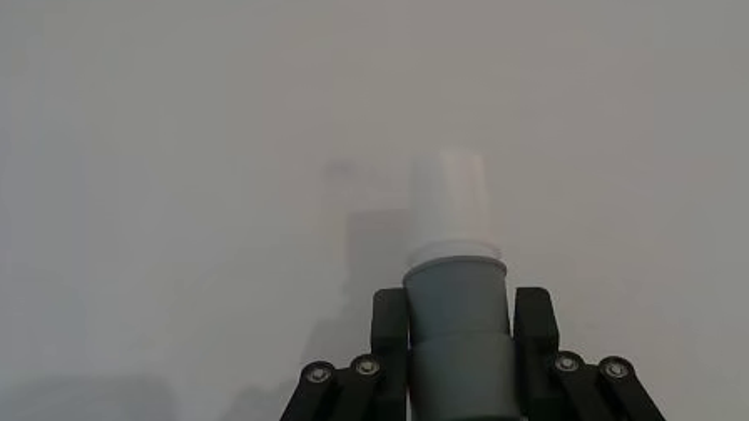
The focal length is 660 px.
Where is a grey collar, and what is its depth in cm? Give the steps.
Location: (455, 289)
Edges: (412, 357), (512, 347)
Size in pixels = sqrt((512 - 412)**2 + (357 - 347)**2) = 100 px
Physical size ~ 2.4 cm
Depth = focal length * physical size / size in pixels = 660 * 2.4 / 100 = 15.8 cm
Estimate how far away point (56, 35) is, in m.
0.25
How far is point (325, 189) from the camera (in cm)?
22.3
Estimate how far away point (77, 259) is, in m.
0.22
